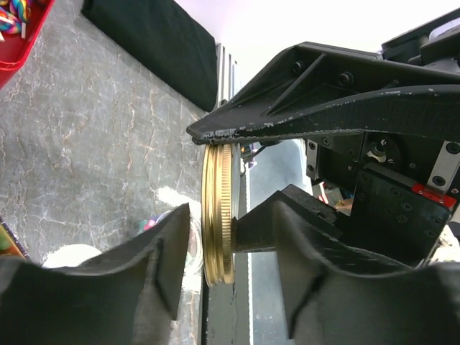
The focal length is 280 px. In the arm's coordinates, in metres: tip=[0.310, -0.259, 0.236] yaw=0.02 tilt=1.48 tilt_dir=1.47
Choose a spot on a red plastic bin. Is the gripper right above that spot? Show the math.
Red plastic bin: pixel (15, 49)
Going straight down, the gripper lands at: (45, 268)
Gap right in the picture: about -0.103 m
Gap up in the picture: about 0.210 m
Picture right, in the arm's axes = (cos(yaw), sin(yaw)) = (cos(0.02), sin(0.02)) = (1.000, 0.020)
Picture up, in the arm's axes = (-sin(yaw), cos(yaw)) = (-0.020, 1.000)
Move = gap right * picture right + gap up * picture up = -0.103 * (1.000, 0.020) + 0.210 * (-0.020, 1.000) = (-0.107, 0.208) m
Target = tip + move = (0.310, -0.259) + (-0.107, 0.208) = (0.203, -0.051) m
Length of the move = sqrt((-0.107)^2 + 0.208^2) = 0.234 m
Lined up (within 0.02 m)? 0.234 >= 0.02, so no
